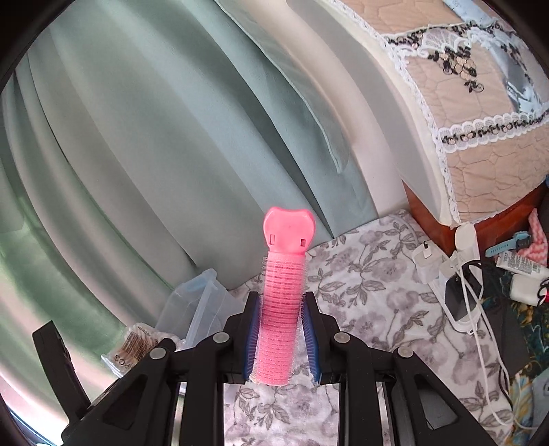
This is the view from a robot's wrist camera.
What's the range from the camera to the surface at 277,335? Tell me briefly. The surface at 277,335 appears at a camera distance of 11.8 centimetres.
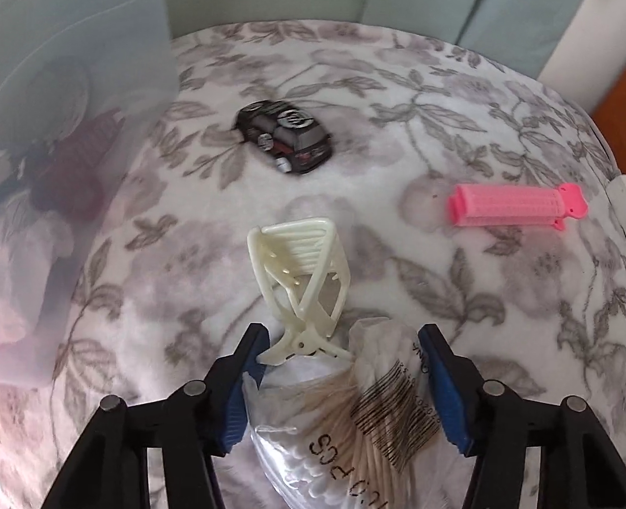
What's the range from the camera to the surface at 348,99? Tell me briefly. The surface at 348,99 appears at a camera distance of 21.0 centimetres.
